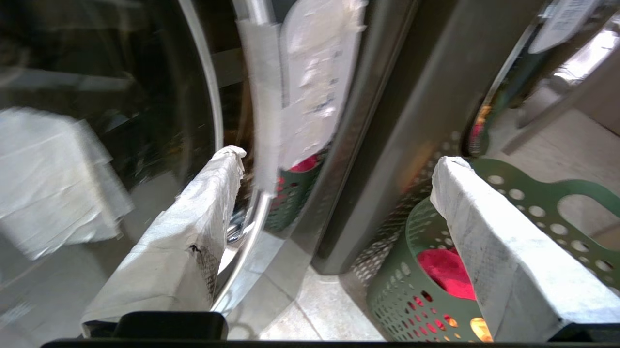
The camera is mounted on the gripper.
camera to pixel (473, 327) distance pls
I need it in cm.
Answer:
Somewhere near 34.8cm.
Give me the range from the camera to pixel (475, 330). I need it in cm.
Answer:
I'd say 34.9cm.
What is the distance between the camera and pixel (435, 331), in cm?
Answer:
Pixel (435, 331) sits about 40.4cm away.
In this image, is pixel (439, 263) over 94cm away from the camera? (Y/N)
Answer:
N.
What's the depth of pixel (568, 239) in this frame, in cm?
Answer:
Around 49.3cm.
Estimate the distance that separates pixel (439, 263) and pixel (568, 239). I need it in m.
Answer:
0.204m or so.
